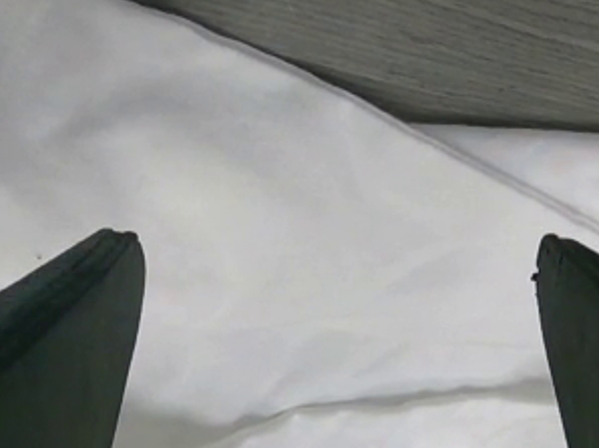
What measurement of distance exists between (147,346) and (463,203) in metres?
0.104

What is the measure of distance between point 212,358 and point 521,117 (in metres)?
0.124

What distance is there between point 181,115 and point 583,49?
12.7cm

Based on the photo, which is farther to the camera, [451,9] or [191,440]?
[191,440]

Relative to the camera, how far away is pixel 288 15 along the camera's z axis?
0.644 ft

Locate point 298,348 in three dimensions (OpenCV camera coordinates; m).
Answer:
(0.000, 0.041, 0.266)

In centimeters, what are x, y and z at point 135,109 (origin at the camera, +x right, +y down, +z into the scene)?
(-3.9, -2.7, 18.8)

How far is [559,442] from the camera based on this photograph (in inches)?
14.21

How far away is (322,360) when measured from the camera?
0.275 m

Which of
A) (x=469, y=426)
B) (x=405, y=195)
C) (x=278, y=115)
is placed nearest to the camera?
(x=278, y=115)

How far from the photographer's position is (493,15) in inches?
8.55

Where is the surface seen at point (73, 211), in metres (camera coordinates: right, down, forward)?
(-0.053, -0.003, 0.192)

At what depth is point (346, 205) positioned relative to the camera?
0.230m

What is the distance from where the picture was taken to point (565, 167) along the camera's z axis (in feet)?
0.833

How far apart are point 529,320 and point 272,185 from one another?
13.1 centimetres

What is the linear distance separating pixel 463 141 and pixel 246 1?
0.273 ft

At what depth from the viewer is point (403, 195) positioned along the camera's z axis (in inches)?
9.24

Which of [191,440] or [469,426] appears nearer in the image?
[191,440]

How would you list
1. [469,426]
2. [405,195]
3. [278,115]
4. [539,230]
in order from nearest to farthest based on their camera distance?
[278,115]
[405,195]
[539,230]
[469,426]

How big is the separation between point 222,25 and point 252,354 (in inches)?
4.44

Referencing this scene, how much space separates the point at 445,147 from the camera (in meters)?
0.229

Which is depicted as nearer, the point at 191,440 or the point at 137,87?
the point at 137,87

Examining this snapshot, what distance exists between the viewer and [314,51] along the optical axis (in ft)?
0.674
